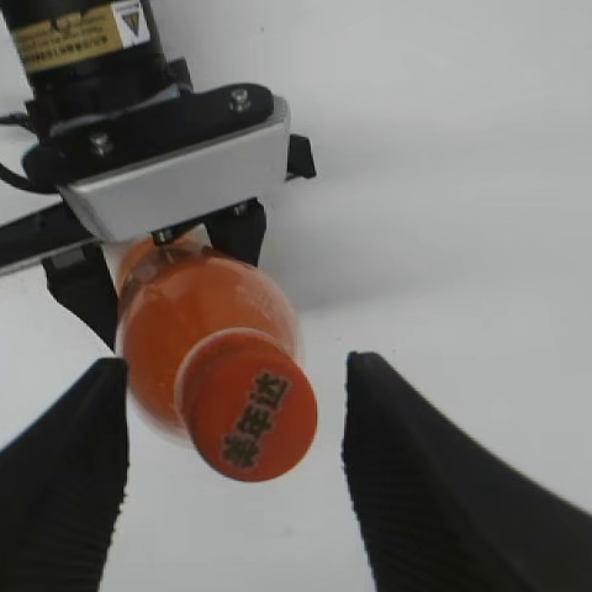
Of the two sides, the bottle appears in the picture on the left.
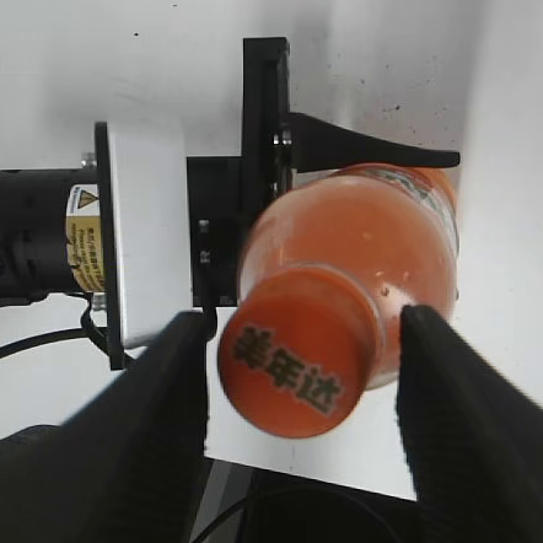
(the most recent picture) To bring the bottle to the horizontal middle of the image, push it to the left.
